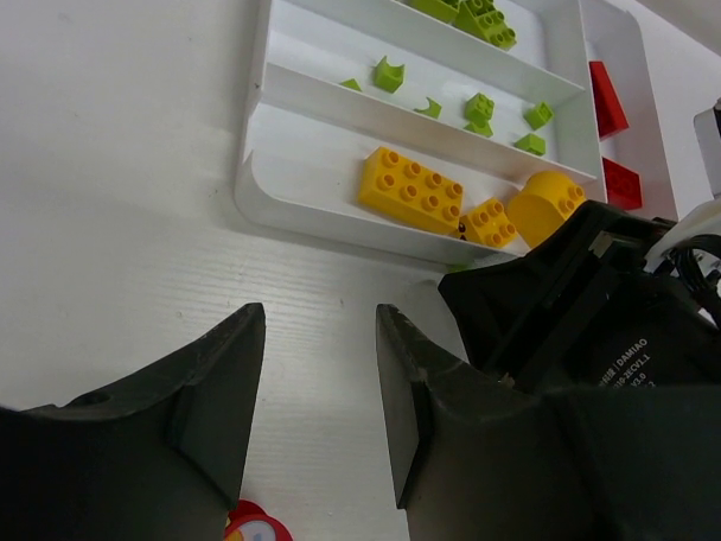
**Distance of the white tray near (326,27) from the gripper fingertips (centimeters)?**
Around 23.6 cm.

**Distance of the lime green brick near (533,144) from the gripper fingertips (centimeters)?**
Around 27.0 cm.

**Distance of the yellow brick near (397,188) from the gripper fingertips (centimeters)?**
Around 14.6 cm.

